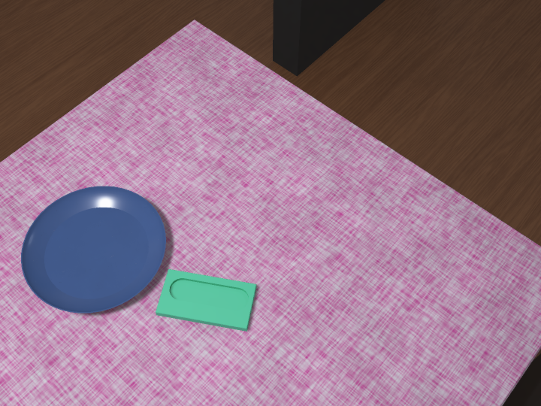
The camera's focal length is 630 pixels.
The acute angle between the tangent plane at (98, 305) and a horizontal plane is 32°.
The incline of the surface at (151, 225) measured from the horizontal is 28°.
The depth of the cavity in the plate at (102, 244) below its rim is 14 mm.
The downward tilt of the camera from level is 58°.
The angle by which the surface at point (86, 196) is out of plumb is 58°.
